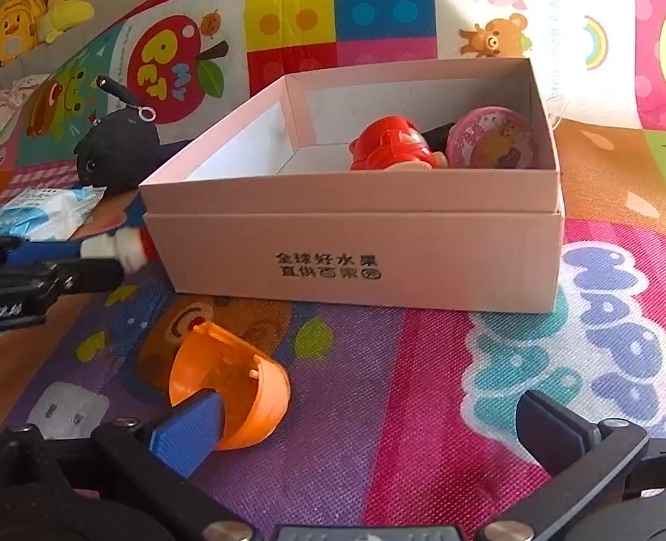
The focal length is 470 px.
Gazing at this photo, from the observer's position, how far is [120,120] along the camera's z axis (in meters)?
0.401

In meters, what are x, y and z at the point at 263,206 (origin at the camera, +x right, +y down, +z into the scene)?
(-0.030, -0.027, 0.201)

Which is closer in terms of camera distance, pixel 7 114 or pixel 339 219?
pixel 339 219

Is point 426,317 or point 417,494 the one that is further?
point 426,317

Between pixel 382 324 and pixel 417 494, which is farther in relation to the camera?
pixel 382 324

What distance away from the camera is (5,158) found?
601 mm

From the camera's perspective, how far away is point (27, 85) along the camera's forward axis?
1.114 meters

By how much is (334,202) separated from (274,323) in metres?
0.072

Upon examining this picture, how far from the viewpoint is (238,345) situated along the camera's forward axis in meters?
0.152

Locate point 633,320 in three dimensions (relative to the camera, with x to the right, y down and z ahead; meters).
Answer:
(0.130, 0.022, 0.177)

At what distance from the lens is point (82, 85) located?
1.790ft

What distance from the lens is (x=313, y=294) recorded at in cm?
23.0

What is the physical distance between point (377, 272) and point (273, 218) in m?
0.051

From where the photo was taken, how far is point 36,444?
7.3cm

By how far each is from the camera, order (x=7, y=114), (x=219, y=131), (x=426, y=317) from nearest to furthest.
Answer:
(x=426, y=317) → (x=219, y=131) → (x=7, y=114)

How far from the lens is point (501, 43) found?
40.3 cm

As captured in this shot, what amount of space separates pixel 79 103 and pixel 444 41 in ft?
1.534

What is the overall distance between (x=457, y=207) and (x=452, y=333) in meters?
0.057

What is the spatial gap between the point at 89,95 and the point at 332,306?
51.4cm

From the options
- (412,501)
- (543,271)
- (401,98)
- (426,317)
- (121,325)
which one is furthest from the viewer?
(401,98)

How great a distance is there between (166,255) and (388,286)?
121mm

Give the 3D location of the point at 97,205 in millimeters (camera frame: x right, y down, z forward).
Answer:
(-225, -62, 413)

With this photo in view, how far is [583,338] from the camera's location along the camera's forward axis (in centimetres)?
17.6
